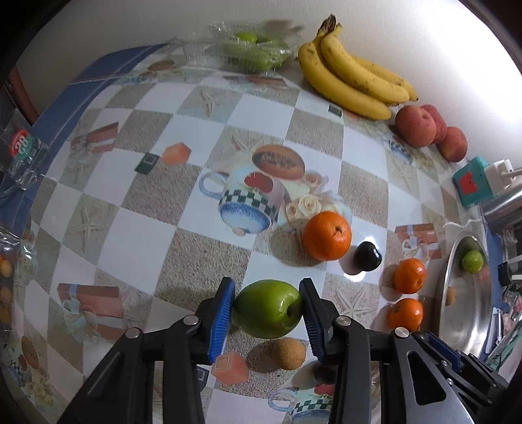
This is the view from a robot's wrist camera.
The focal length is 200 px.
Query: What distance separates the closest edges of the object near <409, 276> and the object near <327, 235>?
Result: 6.9 centimeters
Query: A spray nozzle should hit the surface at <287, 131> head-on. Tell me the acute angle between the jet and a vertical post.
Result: 0°
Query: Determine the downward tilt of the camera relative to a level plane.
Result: 68°
